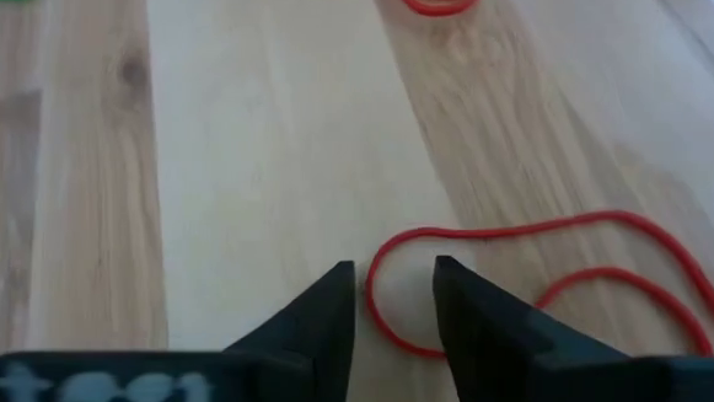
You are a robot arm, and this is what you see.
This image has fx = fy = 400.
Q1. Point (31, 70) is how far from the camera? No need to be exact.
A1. 15 cm.

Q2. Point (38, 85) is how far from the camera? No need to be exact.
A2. 14 cm.

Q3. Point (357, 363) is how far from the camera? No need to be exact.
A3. 11 cm.

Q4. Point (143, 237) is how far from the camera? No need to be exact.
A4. 12 cm.

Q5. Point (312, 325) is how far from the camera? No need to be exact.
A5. 7 cm.

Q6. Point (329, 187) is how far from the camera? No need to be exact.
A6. 12 cm.

